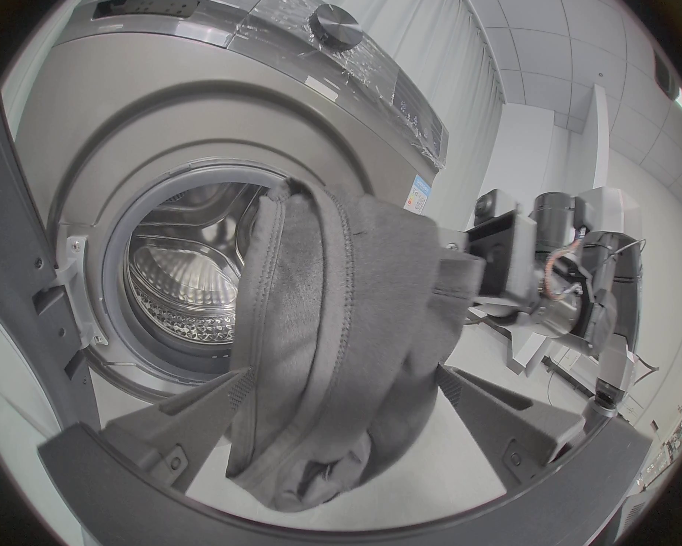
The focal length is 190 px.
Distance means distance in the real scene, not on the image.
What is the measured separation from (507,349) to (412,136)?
2.354 metres

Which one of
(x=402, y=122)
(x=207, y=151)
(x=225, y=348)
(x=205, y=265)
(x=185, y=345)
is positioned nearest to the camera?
(x=207, y=151)

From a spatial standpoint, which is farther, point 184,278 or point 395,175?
point 184,278

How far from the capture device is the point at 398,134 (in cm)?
22.8

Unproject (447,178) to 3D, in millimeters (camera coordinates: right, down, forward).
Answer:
(875, -775, 1350)

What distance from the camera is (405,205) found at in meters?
0.313

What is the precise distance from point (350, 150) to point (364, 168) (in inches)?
1.26

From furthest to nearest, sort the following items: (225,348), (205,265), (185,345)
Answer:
(205,265)
(225,348)
(185,345)

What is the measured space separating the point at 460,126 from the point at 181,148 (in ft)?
6.060

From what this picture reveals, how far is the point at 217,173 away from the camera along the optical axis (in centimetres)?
14.4

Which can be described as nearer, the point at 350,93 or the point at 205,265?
the point at 350,93

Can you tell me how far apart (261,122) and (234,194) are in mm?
299

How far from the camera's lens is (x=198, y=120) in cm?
11.4

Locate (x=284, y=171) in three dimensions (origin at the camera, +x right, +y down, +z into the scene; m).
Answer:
(-0.059, -0.107, 0.184)

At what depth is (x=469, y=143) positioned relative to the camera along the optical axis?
52.80 inches

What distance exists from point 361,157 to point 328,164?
4.7 centimetres

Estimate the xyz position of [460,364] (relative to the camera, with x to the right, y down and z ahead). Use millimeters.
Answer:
(810, 623, 1097)

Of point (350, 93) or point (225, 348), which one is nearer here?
point (350, 93)

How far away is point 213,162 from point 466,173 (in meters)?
2.102

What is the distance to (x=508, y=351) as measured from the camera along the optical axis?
4.937 ft

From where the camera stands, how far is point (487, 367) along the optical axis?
114.8 cm

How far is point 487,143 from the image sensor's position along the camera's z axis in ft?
5.149

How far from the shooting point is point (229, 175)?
15.2cm
